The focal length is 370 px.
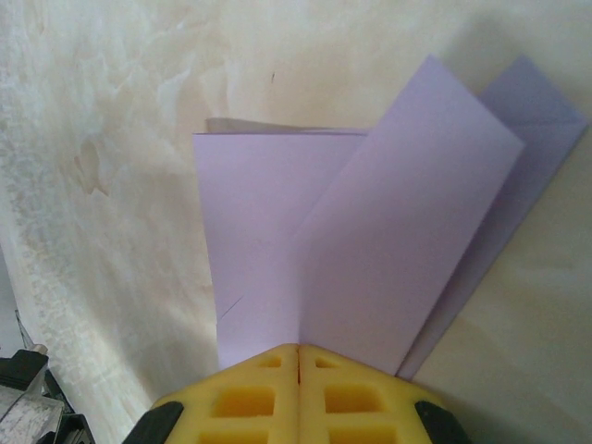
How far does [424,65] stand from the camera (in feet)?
0.184

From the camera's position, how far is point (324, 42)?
0.068m

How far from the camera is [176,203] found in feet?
0.405

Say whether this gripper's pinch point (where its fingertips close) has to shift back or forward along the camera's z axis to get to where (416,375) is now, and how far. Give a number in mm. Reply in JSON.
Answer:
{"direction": "back", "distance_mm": 23}

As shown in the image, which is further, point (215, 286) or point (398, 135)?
point (215, 286)

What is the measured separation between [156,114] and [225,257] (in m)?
0.054

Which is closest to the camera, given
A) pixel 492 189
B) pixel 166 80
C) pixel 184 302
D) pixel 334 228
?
pixel 492 189

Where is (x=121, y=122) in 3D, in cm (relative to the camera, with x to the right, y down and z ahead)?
(-6.8, -4.0, 14.1)

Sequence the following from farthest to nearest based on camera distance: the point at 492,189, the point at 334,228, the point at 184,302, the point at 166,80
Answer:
the point at 184,302 → the point at 166,80 → the point at 334,228 → the point at 492,189

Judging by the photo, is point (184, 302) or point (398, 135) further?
point (184, 302)

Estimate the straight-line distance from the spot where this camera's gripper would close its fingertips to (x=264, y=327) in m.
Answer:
0.014

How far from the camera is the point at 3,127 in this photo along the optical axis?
32.8cm

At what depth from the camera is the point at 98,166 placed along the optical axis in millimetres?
171

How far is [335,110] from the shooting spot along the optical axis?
7.0 cm

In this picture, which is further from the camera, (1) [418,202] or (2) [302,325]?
(2) [302,325]

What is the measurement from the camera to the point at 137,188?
0.472 ft

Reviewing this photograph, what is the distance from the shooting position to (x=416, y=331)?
6.9 centimetres

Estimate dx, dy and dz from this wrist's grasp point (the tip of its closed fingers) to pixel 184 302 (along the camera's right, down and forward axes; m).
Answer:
(-0.043, -0.006, 0.043)

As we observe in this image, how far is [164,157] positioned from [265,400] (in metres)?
0.086

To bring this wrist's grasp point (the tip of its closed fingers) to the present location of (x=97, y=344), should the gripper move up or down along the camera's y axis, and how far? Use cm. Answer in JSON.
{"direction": "down", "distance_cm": 4.8}

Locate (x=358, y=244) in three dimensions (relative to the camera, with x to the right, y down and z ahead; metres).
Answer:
(0.013, 0.004, 0.074)

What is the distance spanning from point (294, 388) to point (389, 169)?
4.4 cm

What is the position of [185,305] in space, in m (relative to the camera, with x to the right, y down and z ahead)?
(-0.042, 0.030, 0.136)

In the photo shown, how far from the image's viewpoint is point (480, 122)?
0.052m

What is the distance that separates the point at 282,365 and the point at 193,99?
0.246 ft

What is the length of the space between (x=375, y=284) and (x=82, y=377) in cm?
35.0

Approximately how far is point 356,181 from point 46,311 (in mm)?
440
